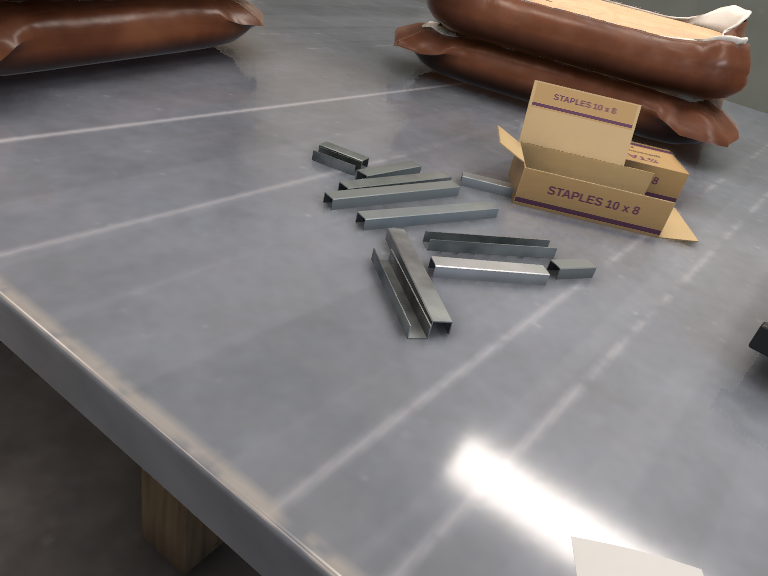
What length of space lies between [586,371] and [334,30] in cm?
74.2

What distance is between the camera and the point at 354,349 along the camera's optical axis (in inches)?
11.52

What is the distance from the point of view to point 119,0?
545 mm

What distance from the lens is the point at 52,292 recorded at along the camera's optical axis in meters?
0.283

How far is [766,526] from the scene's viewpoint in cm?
25.1

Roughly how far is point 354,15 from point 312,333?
2.909ft

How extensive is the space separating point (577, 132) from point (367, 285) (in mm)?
277

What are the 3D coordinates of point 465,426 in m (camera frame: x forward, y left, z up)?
(0.264, -0.034, -0.058)

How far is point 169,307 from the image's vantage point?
0.291m

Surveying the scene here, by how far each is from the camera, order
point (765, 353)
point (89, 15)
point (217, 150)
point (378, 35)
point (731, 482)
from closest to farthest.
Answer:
point (731, 482) < point (765, 353) < point (217, 150) < point (89, 15) < point (378, 35)

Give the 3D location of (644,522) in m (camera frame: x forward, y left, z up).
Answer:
(0.239, -0.099, -0.089)

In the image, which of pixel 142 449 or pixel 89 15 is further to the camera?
pixel 89 15

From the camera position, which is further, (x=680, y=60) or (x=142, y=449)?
(x=680, y=60)

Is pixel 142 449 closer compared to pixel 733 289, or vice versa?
pixel 142 449

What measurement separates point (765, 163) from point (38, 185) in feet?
2.544

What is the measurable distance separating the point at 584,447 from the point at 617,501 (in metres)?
0.028

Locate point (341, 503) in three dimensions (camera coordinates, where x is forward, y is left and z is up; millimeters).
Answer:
(219, 15, -75)

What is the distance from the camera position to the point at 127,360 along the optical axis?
0.256 metres

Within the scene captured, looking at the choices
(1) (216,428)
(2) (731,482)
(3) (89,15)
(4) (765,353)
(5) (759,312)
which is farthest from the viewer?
(3) (89,15)

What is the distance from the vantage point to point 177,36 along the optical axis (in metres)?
0.586

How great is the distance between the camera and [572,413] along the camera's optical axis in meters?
0.286

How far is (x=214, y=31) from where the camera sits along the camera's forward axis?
24.69 inches

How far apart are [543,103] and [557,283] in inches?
7.81
